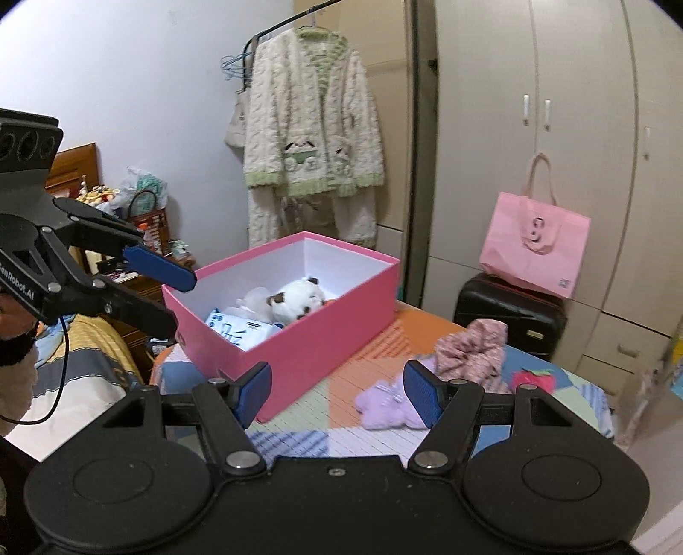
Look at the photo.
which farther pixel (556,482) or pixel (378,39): Pixel (378,39).
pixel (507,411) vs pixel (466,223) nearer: Pixel (507,411).
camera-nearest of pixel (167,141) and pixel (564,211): Pixel (564,211).
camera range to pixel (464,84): 32.7in.
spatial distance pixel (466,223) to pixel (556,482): 44.1in.
